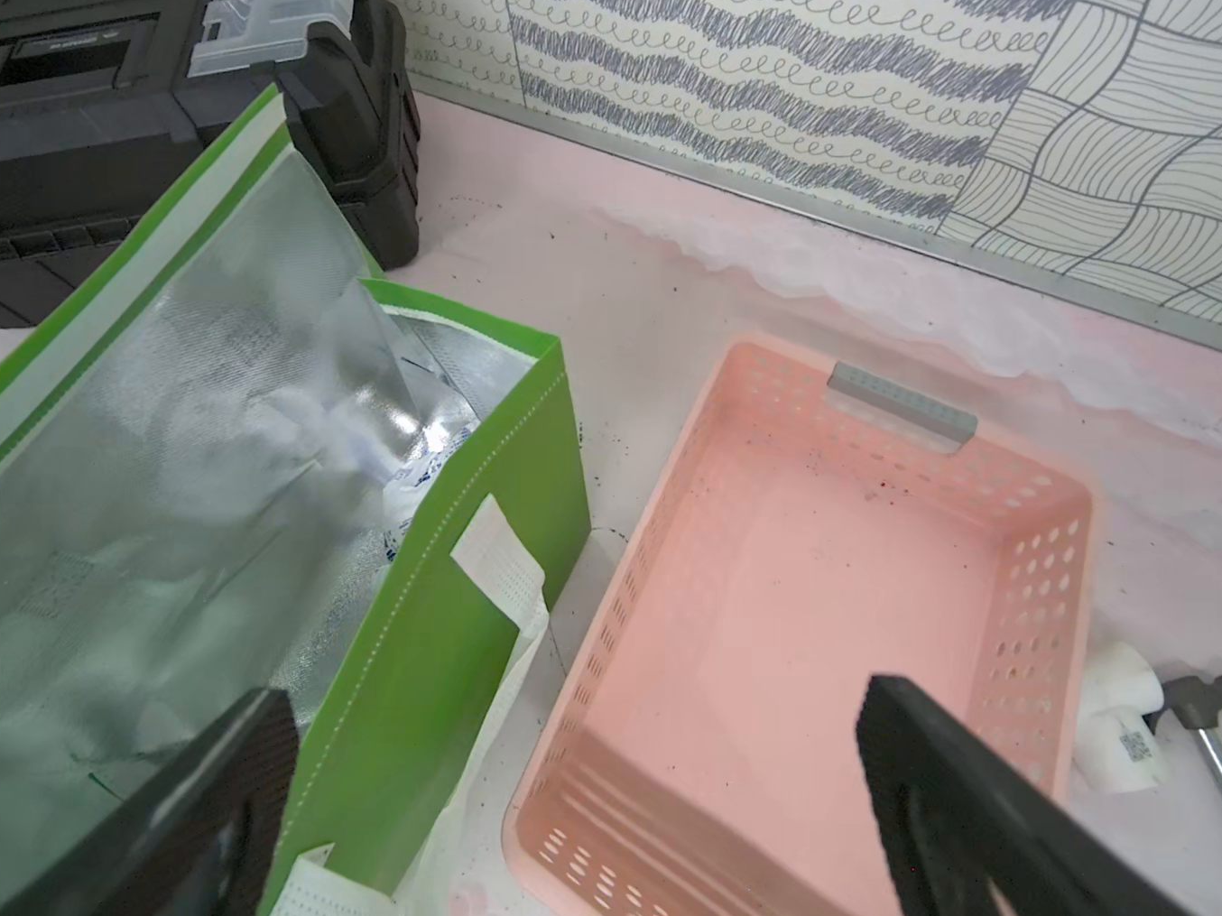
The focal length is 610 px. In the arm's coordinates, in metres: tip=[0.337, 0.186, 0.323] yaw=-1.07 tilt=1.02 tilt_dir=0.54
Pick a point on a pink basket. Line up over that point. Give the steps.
Pink basket: pixel (834, 554)
Where the gripper would land: (609, 757)
Gap right in the picture ≈ 0.149 m
Gap up in the picture ≈ 0.106 m
Picture right, in the arm's axes = (cos(yaw), sin(yaw)) = (cos(-1.07), sin(-1.07)) = (0.480, -0.877)
Picture up, in the arm's axes = (-sin(yaw), cos(yaw)) = (0.877, 0.480)
Move = gap right · picture right + gap up · picture up = 0.149 · (0.480, -0.877) + 0.106 · (0.877, 0.480) = (0.164, -0.080) m
Goal = tip + move = (0.337, 0.186) + (0.164, -0.080) = (0.501, 0.106) m
Length of the move = √(0.164² + (-0.080)²) = 0.182 m
Lined up before the move (within 0.02 m)? 0.182 ≥ 0.02, so no
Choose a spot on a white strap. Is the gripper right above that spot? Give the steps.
White strap: pixel (485, 562)
Where the gripper would land: (609, 757)
Gap right in the picture ≈ -0.044 m
Gap up in the picture ≈ 0.058 m
Picture right, in the arm's axes = (cos(yaw), sin(yaw)) = (cos(-1.07), sin(-1.07)) = (0.480, -0.877)
Picture up, in the arm's axes = (-sin(yaw), cos(yaw)) = (0.877, 0.480)
Move = gap right · picture right + gap up · picture up = -0.044 · (0.480, -0.877) + 0.058 · (0.877, 0.480) = (0.030, 0.066) m
Goal = tip + move = (0.337, 0.186) + (0.030, 0.066) = (0.367, 0.252) m
Length of the move = √(0.030² + 0.066²) = 0.072 m
Lined up (within 0.02 m)? 0.072 ≥ 0.02, so no
